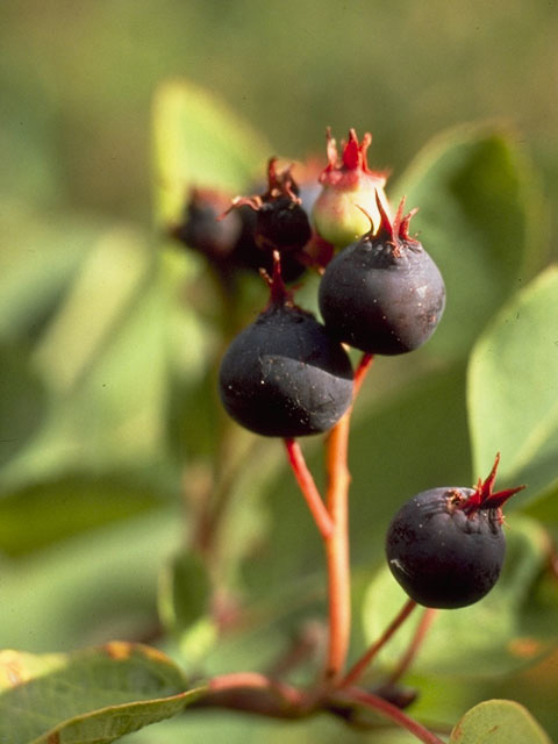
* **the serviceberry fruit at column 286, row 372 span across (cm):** 1.0
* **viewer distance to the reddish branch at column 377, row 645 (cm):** 13.9
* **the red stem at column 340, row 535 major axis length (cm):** 2.8
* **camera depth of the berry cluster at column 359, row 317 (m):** 0.123
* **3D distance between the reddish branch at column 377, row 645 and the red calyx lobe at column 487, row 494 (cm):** 2.4
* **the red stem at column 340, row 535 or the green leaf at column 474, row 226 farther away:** green leaf
